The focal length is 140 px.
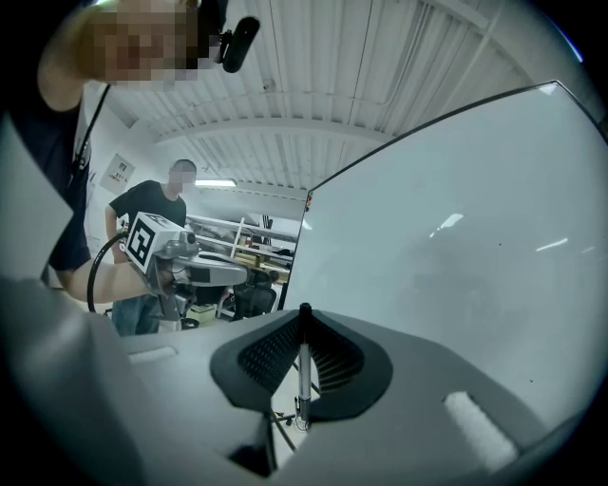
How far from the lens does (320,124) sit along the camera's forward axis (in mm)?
1329

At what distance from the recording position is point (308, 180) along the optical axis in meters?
2.584

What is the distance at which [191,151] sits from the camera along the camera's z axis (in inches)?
79.51

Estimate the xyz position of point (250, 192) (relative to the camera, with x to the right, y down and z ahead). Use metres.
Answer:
(-1.406, -1.221, 3.317)

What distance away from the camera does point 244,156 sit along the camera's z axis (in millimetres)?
2145

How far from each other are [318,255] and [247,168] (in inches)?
104.81

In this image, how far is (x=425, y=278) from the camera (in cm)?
25.4

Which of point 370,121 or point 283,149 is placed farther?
point 283,149

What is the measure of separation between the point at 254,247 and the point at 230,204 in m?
1.628

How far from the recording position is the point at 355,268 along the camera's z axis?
1.403 feet

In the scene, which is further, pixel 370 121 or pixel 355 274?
pixel 370 121

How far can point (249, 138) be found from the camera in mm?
1760

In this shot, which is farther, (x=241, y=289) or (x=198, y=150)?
(x=198, y=150)

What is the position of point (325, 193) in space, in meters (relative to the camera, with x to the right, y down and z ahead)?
(0.093, -0.244, 0.699)

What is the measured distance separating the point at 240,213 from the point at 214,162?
146.6cm

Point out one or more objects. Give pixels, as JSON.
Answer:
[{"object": "thin marker", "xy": [304, 366]}]

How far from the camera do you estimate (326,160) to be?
202.0cm

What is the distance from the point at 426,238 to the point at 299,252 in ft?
1.928
